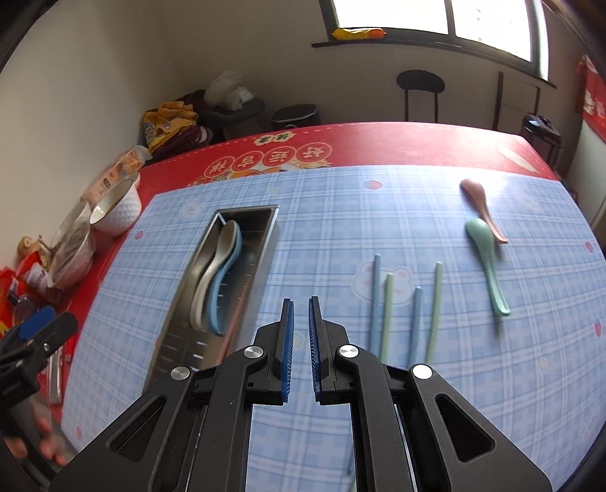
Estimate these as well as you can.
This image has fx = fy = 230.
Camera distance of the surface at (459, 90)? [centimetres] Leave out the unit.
78.9
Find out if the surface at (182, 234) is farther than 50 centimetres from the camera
no
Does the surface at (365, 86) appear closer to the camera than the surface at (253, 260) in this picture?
no
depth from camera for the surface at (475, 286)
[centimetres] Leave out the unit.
20.1
